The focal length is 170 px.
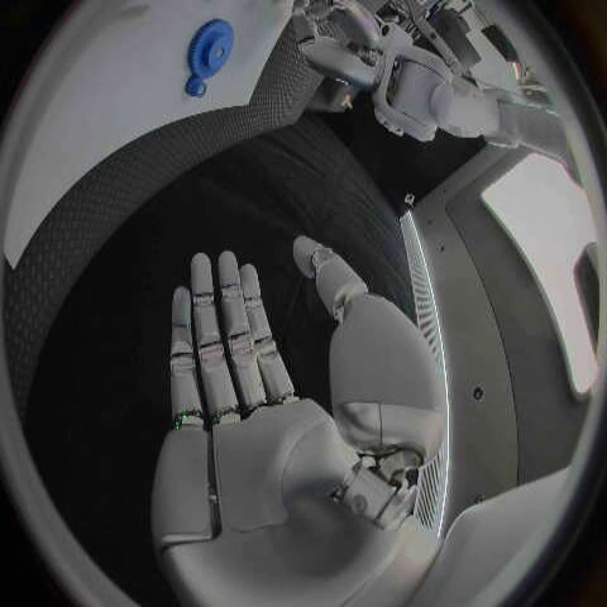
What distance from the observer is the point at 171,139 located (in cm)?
14.4

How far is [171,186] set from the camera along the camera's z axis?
0.657ft

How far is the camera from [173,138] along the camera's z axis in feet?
0.480

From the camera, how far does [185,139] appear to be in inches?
6.59

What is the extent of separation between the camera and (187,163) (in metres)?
0.207

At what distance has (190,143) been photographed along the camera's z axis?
0.598ft

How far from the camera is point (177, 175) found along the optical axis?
0.201 m

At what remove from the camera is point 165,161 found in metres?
0.157
